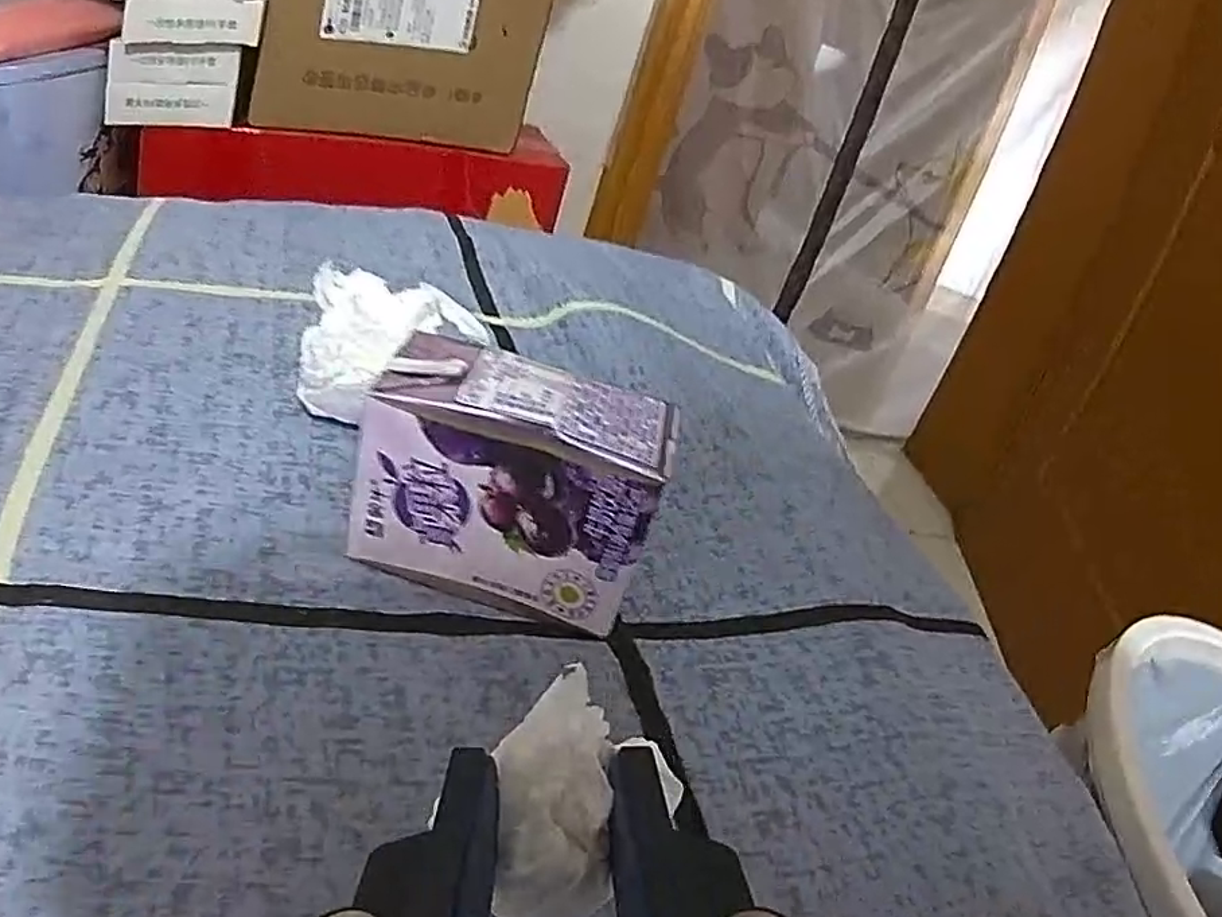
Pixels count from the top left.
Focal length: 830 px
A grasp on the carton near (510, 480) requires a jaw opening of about 69 mm.
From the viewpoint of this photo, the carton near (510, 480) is 186 mm away.
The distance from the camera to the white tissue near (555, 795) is 124 mm.
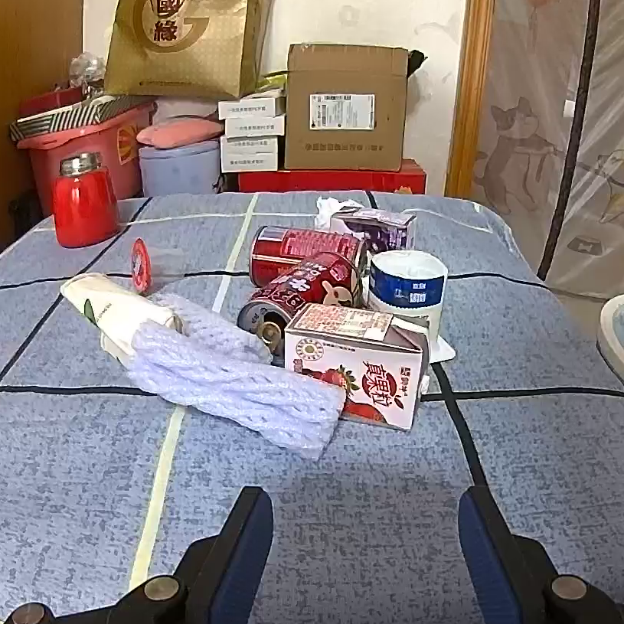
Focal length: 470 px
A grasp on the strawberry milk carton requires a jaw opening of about 72 mm.
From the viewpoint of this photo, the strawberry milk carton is 232 mm away.
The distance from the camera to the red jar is 433 mm.
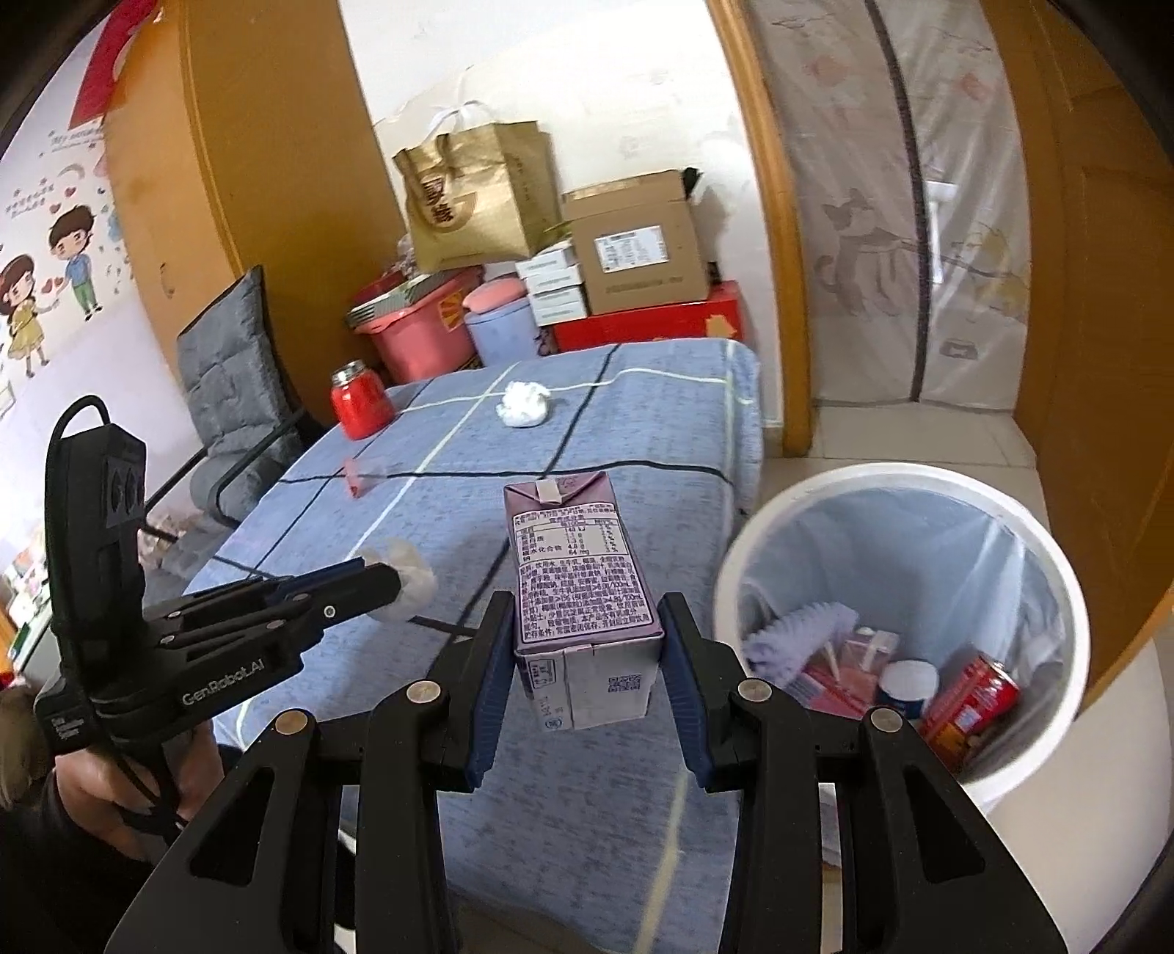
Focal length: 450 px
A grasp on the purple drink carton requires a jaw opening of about 34 mm.
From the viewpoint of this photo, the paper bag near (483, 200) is 745 mm away.
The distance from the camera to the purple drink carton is 104 mm.
